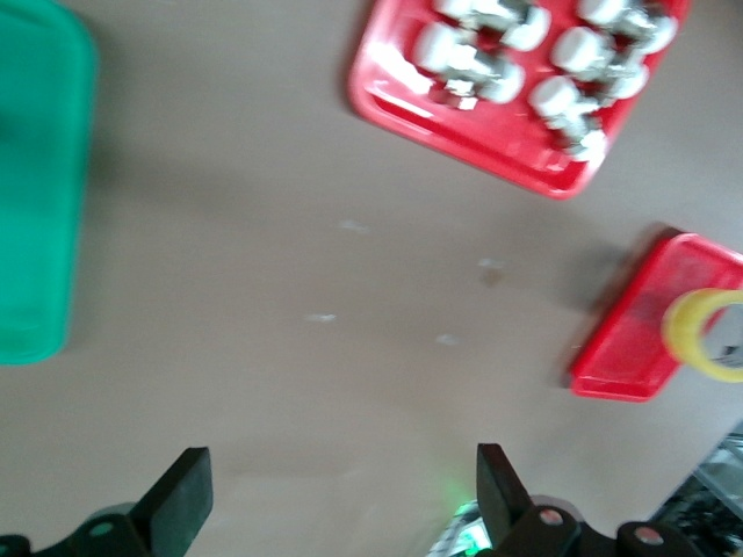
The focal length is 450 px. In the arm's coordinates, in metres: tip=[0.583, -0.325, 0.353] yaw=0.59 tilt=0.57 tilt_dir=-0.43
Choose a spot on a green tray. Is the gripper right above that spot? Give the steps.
Green tray: at (48, 52)
Where the gripper would land: (248, 165)
Gap right in the picture ≈ -0.139 m
Gap up in the picture ≈ 0.109 m
Picture right, in the arm's axes = (cos(yaw), sin(yaw)) = (cos(0.59), sin(0.59)) = (0.831, 0.556)
Picture up, in the arm's axes = (-sin(yaw), cos(yaw)) = (-0.556, 0.831)
Move = gap right × picture right + gap up × picture up = -0.139 × (0.831, 0.556) + 0.109 × (-0.556, 0.831) = (-0.176, 0.013) m
Goal = tip + move = (0.583, -0.325) + (-0.176, 0.013) = (0.407, -0.312) m
Distance to move = √((-0.176)² + 0.013²) = 0.176 m
Lined up (within 0.02 m)? 0.176 ≥ 0.02, so no
